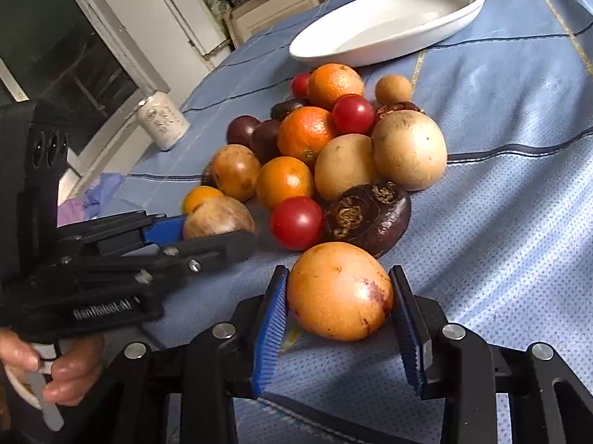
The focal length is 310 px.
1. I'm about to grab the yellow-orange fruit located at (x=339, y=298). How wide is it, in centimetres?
Roughly 4.1 centimetres
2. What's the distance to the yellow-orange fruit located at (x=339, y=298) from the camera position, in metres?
Roughly 0.102 metres
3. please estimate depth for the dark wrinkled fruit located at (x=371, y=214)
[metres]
Roughly 0.149 metres
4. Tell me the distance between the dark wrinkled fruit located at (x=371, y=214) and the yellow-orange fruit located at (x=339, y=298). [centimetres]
Roughly 5.7 centimetres
